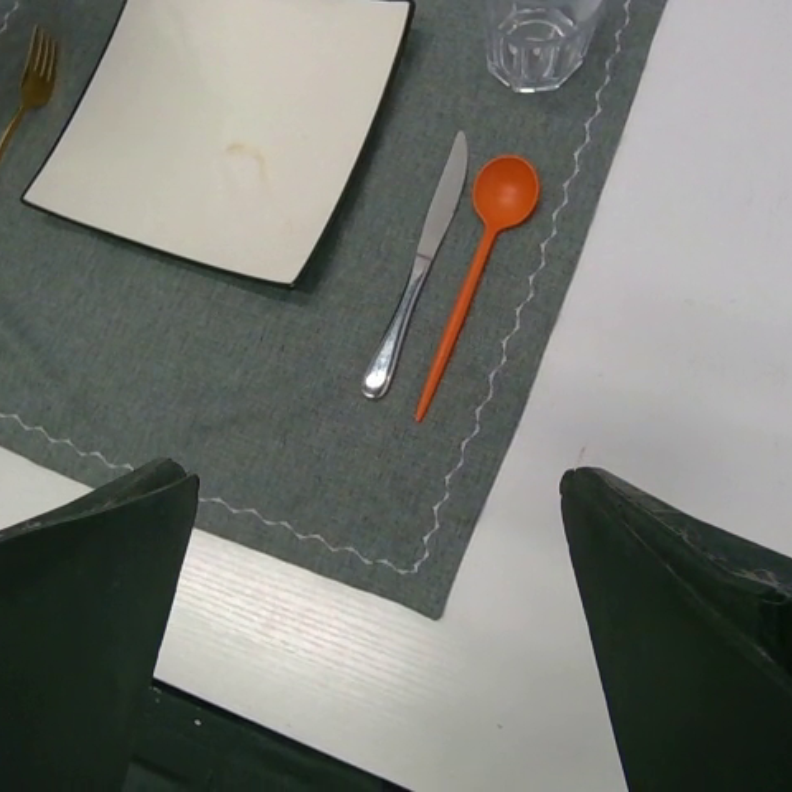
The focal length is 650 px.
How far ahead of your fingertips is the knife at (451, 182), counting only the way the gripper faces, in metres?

0.296

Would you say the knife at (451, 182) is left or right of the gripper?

right

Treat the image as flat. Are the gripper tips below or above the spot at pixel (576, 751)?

above

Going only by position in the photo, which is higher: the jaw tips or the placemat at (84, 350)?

the placemat at (84, 350)

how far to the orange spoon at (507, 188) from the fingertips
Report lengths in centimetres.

30.8

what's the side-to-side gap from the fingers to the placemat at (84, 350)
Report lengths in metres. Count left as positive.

+0.202

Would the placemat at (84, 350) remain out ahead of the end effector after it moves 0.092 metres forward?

yes

